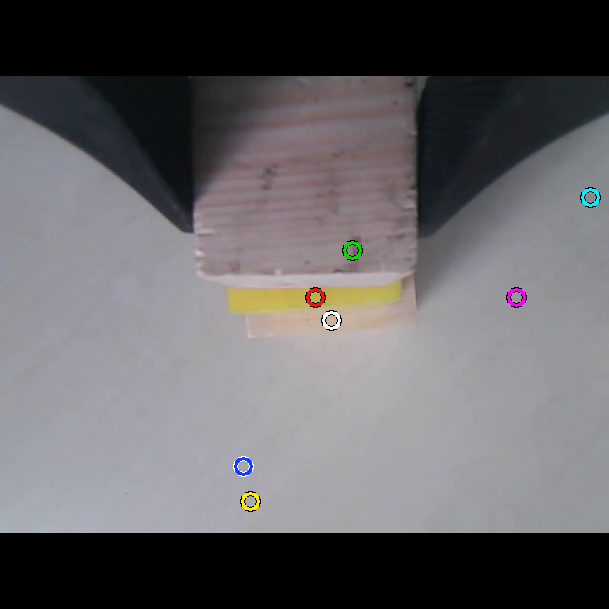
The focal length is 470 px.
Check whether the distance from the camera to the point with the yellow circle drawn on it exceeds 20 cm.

Yes

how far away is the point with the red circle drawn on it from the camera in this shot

16.3 cm

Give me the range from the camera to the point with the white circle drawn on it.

21.4 cm

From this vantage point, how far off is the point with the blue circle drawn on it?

30.8 cm

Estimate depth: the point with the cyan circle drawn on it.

27.7 cm

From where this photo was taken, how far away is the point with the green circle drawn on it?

10.0 cm

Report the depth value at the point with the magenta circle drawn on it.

28.3 cm

